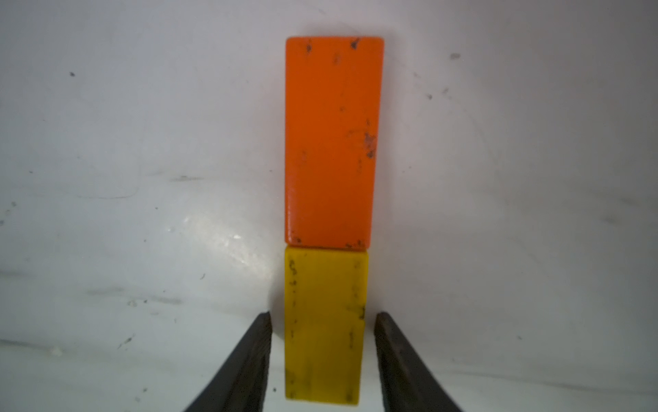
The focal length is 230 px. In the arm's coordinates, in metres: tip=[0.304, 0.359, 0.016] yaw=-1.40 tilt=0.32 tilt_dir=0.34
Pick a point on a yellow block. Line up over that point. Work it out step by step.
Yellow block: at (325, 275)
Going straight down, the gripper lands at: (322, 329)
Gap right in the image ≈ 0.002 m
Gap up in the image ≈ 0.028 m
Image right, in the arm's axes = (cos(yaw), sin(yaw)) = (cos(-1.40), sin(-1.40)) = (0.170, -0.985)
Image up, in the arm's axes = (-sin(yaw), cos(yaw)) = (0.985, 0.170)
Move = gap right × image right + gap up × image up = 0.002 × (0.170, -0.985) + 0.028 × (0.985, 0.170) = (0.028, 0.003) m
Goal = tip + move = (0.304, 0.359) + (0.028, 0.003) = (0.332, 0.362) m
Length of the move = √(0.028² + 0.003²) = 0.028 m
Lined up already (within 0.02 m)? 0.028 ≥ 0.02, so no
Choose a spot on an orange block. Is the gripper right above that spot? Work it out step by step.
Orange block: at (332, 66)
Going straight down, the gripper lands at: (322, 329)
Gap right in the image ≈ 0.003 m
Gap up in the image ≈ 0.089 m
Image right, in the arm's axes = (cos(yaw), sin(yaw)) = (cos(-1.40), sin(-1.40)) = (0.170, -0.985)
Image up, in the arm's axes = (-sin(yaw), cos(yaw)) = (0.985, 0.170)
Move = gap right × image right + gap up × image up = 0.003 × (0.170, -0.985) + 0.089 × (0.985, 0.170) = (0.088, 0.012) m
Goal = tip + move = (0.304, 0.359) + (0.088, 0.012) = (0.392, 0.371) m
Length of the move = √(0.088² + 0.012²) = 0.089 m
Lined up (within 0.02 m)? 0.089 ≥ 0.02, so no
